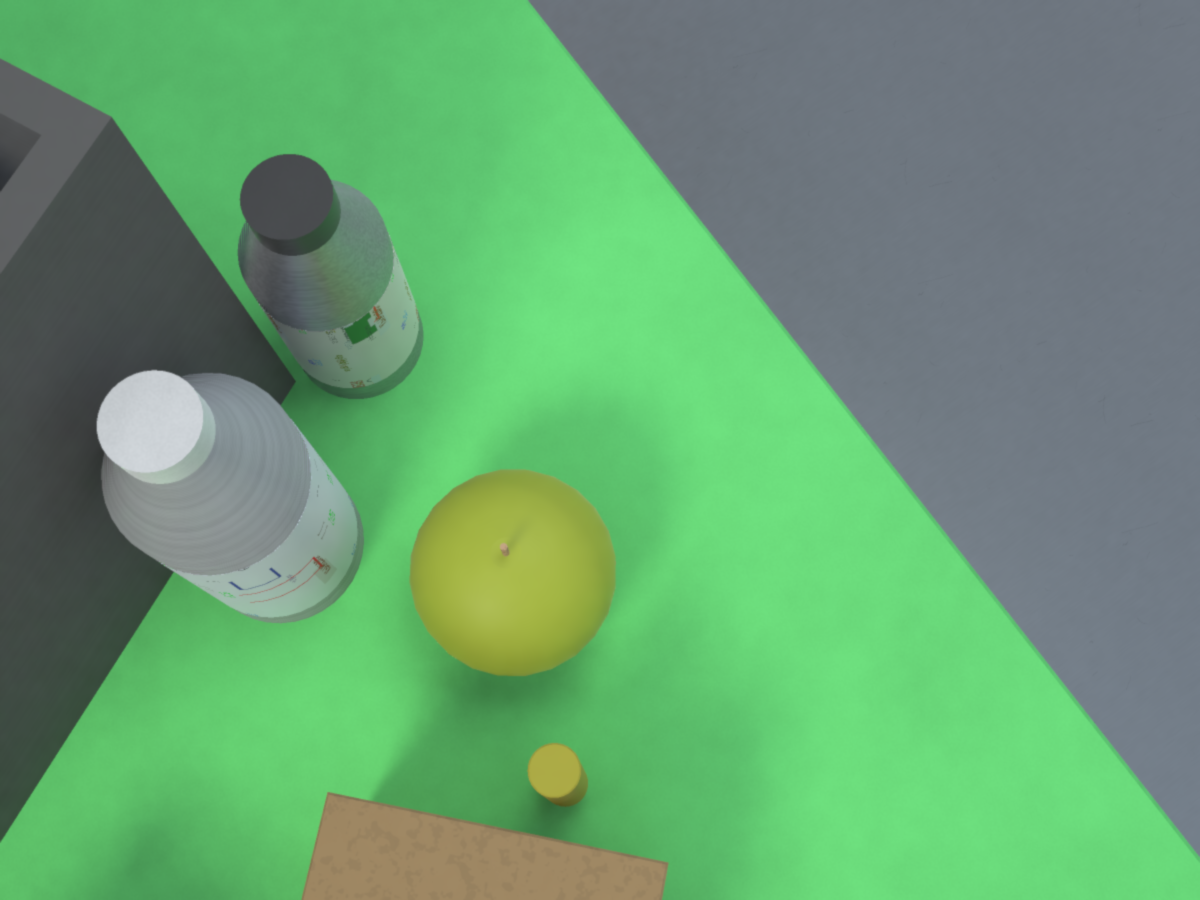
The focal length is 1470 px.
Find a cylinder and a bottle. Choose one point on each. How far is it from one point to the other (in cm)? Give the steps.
Cylinder: at (558, 774), depth ≈ 46.5 cm
Bottle: at (227, 493), depth ≈ 43.9 cm
Gap in the image plane ≈ 13.3 cm
Depth gap = 46.5 - 43.9 = 2.6 cm
Distance = sqrt(gap in the image plane^2 + depth gap^2) = sqrt(13.3^2 + 2.6^2) = 13.6 cm
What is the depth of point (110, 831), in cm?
54.7
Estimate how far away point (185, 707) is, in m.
0.56
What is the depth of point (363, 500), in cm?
57.9
